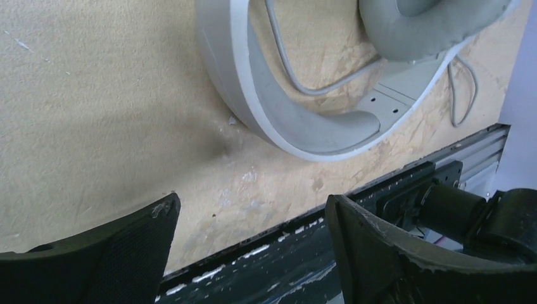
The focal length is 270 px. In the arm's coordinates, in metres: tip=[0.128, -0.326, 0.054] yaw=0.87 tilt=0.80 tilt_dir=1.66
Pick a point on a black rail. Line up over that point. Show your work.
Black rail: pixel (304, 253)
Spot straight below the gripper: (219, 174)
Gap right in the image ≈ 0.083 m
Gap up in the image ≈ -0.098 m
Image right, in the arm's axes = (cos(yaw), sin(yaw)) = (cos(0.87), sin(0.87)) = (0.645, 0.764)
Image up, in the arm's axes = (-sin(yaw), cos(yaw)) = (-0.764, 0.645)
Move = gap right × image right + gap up × image up = 0.083 × (0.645, 0.764) + (-0.098) × (-0.764, 0.645) = (0.128, 0.000) m
New position = tip + move = (0.128, -0.326) + (0.128, 0.000) = (0.256, -0.326) m
Distance to move = √(0.128² + 0.000²) = 0.128 m
Lined up before moving (within 0.02 m)? 0.128 ≥ 0.02, so no
